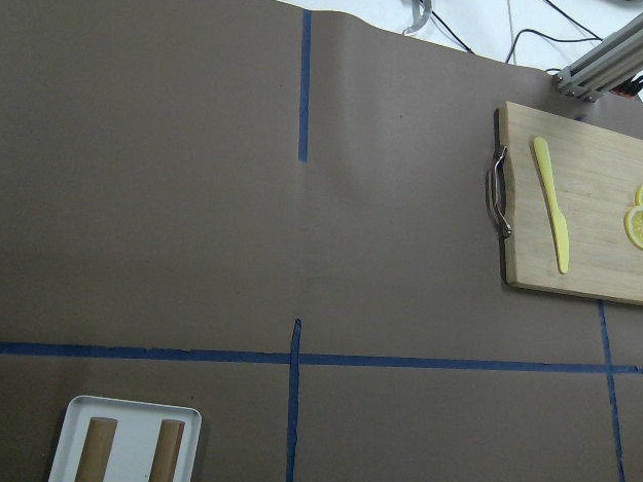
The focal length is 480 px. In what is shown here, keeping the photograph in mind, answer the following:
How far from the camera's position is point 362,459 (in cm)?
45.5

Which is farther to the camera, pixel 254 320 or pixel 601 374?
pixel 601 374

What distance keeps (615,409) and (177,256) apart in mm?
537

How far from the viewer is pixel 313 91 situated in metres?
0.538

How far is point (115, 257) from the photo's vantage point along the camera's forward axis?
426mm

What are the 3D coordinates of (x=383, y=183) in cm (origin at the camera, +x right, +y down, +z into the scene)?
(7.0, -6.5, 54.0)

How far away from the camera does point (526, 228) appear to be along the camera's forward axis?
1.879ft

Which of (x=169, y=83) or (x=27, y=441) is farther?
(x=169, y=83)

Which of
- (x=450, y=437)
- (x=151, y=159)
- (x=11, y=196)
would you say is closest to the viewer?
(x=11, y=196)

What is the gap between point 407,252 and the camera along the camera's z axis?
20.82 inches

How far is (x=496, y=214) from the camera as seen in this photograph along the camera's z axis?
1.911 ft

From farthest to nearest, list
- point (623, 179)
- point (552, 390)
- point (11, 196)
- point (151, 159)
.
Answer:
point (623, 179) → point (552, 390) → point (151, 159) → point (11, 196)

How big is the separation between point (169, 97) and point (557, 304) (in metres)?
0.501

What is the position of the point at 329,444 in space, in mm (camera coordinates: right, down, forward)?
(8, 191, 448)

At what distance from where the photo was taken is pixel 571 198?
23.97 inches

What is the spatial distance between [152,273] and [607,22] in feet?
3.217

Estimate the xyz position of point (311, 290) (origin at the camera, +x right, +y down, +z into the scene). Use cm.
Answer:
(-1.0, 5.0, 48.0)

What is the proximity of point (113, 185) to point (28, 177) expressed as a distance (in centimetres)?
7.0

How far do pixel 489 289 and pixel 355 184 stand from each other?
0.197m

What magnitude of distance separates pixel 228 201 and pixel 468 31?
54.6cm

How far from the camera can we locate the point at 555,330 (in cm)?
56.9

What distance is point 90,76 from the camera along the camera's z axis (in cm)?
45.8

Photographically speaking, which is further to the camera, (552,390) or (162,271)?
(552,390)
